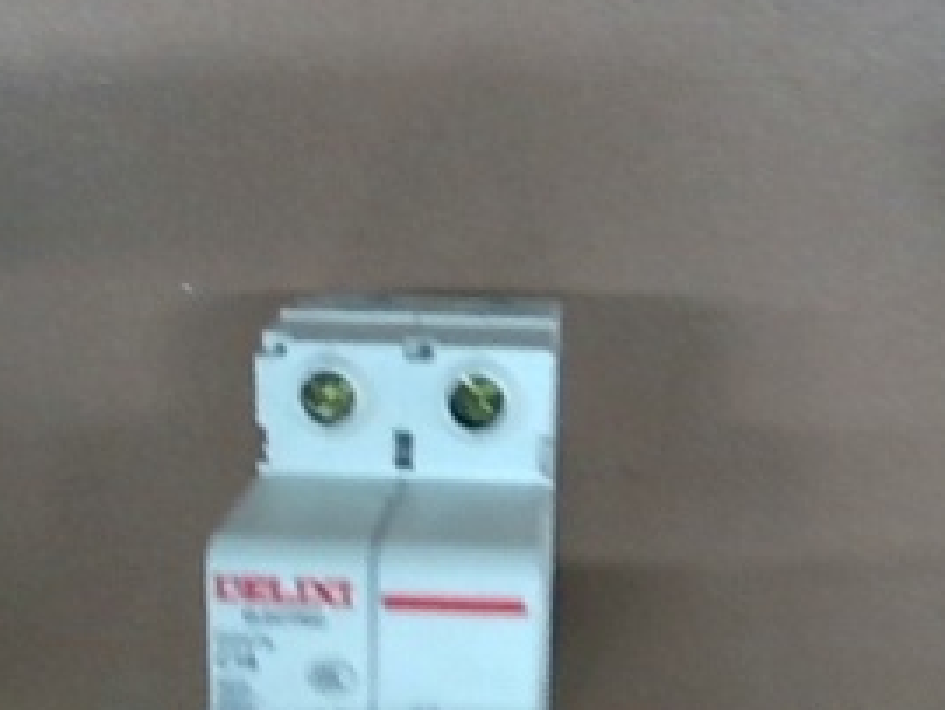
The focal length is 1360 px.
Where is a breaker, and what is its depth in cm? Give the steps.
Pixel: (379, 571)
Edge pixels: (213, 623), (552, 633)
Apparent size = √((552 - 213)² + (633 - 623)²) = 339 px
Real size ≈ 3.6 cm
Distance = focal length × real size / apparent size = 1360 × 3.6 / 339 = 14.4 cm
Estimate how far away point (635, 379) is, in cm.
20.1
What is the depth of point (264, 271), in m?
0.202
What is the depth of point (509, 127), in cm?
19.6
